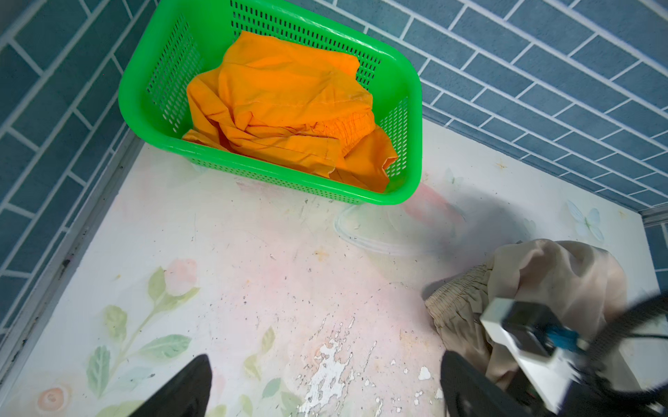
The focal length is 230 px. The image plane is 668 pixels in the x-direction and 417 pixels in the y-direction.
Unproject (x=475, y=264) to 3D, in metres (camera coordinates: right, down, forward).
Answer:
(0.291, 0.071, 0.455)

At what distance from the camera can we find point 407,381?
1.175 ft

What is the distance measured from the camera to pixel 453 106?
0.49 m

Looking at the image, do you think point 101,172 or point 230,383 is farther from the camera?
point 101,172

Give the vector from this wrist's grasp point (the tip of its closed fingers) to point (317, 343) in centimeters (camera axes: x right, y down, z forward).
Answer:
(-1.1, 10.7, 24.2)

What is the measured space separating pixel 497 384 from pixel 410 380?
0.15 m

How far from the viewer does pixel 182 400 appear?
72 millimetres

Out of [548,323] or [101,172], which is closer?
[548,323]

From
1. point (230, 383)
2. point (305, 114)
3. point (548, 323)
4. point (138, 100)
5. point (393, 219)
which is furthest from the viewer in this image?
point (393, 219)

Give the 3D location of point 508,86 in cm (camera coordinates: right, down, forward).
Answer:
(33.9, -24.2, 43.3)

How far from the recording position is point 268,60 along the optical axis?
35.9cm

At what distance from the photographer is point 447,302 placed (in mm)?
360

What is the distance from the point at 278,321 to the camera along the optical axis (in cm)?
32.9

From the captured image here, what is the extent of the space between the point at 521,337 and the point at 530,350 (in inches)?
0.54

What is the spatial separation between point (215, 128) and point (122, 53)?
183 mm

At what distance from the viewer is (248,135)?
0.33 metres

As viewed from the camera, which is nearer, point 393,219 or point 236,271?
point 236,271

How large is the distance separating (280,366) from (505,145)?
2.146 feet

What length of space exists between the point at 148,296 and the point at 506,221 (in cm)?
66.3

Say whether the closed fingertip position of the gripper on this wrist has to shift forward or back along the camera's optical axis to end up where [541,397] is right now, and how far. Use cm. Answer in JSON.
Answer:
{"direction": "forward", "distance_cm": 11.1}

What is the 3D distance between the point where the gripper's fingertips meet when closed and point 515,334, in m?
0.19

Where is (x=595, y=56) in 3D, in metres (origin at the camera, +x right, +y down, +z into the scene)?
(0.420, -0.248, 0.367)

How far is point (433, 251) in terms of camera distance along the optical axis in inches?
17.11

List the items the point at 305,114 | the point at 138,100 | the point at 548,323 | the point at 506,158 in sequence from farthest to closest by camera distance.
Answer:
the point at 506,158 → the point at 305,114 → the point at 138,100 → the point at 548,323

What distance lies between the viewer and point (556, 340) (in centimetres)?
18.1

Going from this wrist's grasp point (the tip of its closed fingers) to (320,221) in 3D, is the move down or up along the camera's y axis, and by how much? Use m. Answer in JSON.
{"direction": "up", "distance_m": 0.057}

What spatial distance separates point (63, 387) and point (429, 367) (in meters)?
0.47
